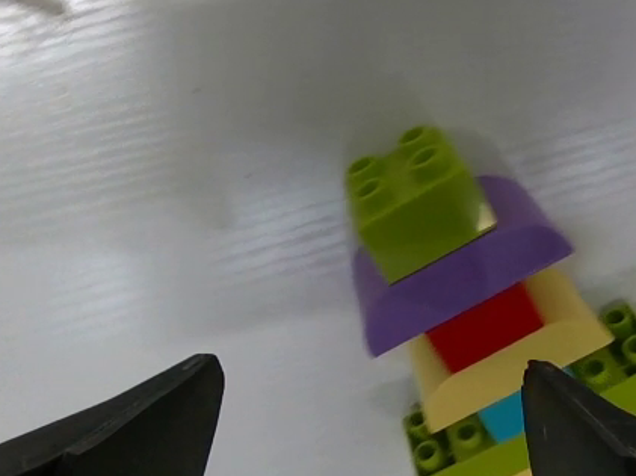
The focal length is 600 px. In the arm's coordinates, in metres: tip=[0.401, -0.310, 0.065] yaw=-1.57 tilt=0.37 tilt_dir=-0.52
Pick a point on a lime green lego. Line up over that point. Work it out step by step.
Lime green lego: at (416, 201)
Going straight down, the gripper lands at: (348, 305)
Error right in the picture ≈ 0.016 m
Error up in the picture ≈ 0.038 m
Picture right, in the arm's axes = (cos(yaw), sin(yaw)) = (cos(-1.57), sin(-1.57)) = (0.001, -1.000)
Picture up, in the arm's axes = (-sin(yaw), cos(yaw)) = (1.000, 0.001)
Move = error right × picture right + error up × picture up = 0.016 × (0.001, -1.000) + 0.038 × (1.000, 0.001) = (0.038, -0.016) m
Goal = tip + move = (0.401, -0.310) + (0.038, -0.016) = (0.439, -0.326) m
Length of the move = √(0.038² + (-0.016)²) = 0.041 m
Already lined up (within 0.02 m)? 0.041 ≥ 0.02, so no
